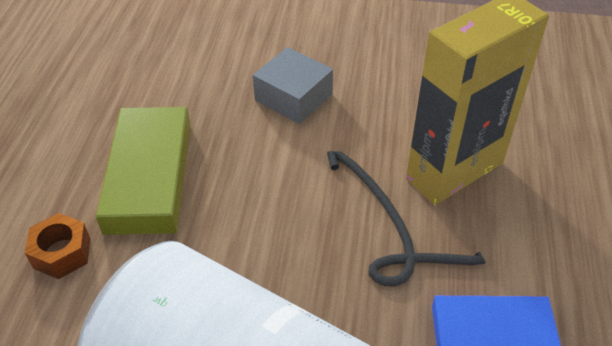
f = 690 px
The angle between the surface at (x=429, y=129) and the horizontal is 90°.
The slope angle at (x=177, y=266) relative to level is 25°.
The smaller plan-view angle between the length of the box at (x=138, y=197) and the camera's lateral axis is 89°.
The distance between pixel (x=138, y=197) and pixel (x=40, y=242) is 5.0 cm.
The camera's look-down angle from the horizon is 49°.
